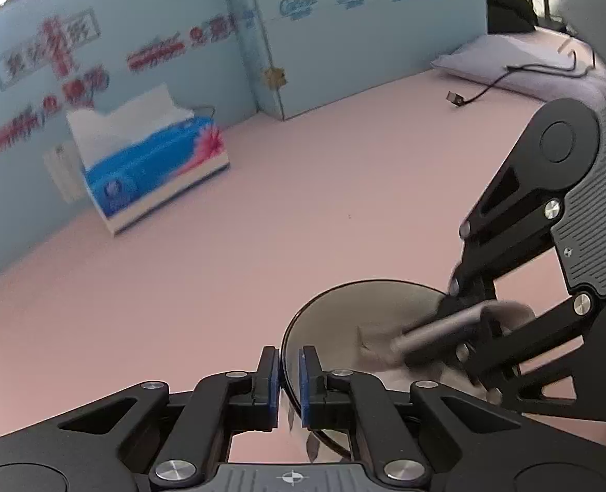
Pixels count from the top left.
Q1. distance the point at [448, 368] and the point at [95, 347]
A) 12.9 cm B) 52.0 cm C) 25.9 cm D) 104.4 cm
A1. C)

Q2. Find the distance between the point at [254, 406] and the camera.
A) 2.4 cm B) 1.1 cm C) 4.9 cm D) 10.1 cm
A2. D)

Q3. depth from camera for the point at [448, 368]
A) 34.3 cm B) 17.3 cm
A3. B)

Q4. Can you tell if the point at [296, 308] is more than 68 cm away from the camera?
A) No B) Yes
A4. A)

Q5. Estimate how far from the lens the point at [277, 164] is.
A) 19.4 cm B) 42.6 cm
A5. B)

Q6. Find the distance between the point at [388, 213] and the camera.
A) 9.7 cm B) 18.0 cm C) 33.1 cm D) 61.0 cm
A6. C)

